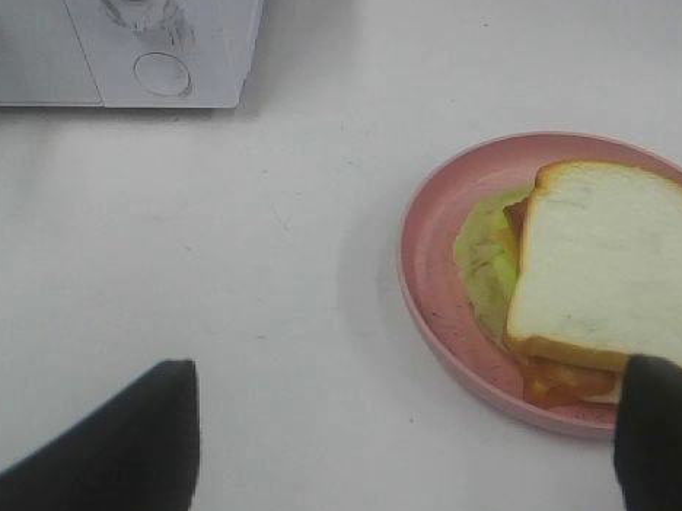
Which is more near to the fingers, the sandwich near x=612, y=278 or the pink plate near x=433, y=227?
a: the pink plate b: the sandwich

b

